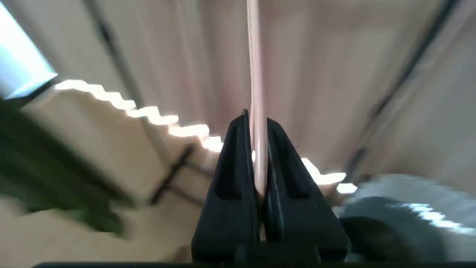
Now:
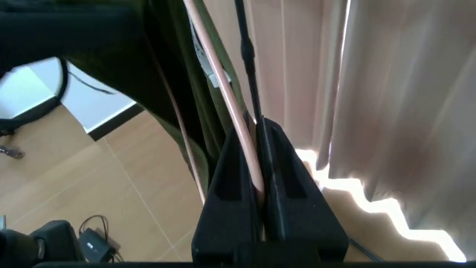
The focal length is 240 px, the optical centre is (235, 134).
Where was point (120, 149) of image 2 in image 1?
out of view
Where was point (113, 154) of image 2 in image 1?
out of view
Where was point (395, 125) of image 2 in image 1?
[245, 84]
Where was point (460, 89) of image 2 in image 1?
[271, 49]
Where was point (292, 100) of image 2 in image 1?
[167, 78]
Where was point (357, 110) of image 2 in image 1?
[217, 77]
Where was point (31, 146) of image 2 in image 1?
out of view
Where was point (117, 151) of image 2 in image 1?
out of view
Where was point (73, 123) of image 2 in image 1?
out of view
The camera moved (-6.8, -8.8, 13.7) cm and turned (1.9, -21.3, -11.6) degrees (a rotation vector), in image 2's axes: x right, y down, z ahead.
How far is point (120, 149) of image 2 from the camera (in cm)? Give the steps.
In image 1: out of view, so can't triangulate
Depth by eye ~ 160.8 cm
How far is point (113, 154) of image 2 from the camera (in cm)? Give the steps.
In image 1: out of view, so can't triangulate
Depth by eye ~ 159.1 cm
